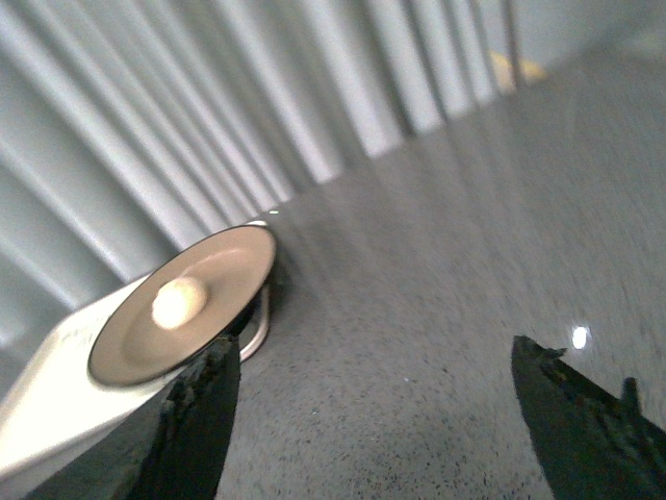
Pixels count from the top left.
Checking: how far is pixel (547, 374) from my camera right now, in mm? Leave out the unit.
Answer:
84
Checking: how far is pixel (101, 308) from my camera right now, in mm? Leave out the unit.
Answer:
626
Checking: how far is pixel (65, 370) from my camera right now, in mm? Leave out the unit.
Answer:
541
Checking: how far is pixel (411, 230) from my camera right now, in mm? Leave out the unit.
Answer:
386
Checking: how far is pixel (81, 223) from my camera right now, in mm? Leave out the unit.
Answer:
590
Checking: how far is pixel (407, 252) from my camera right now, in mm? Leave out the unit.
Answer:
365
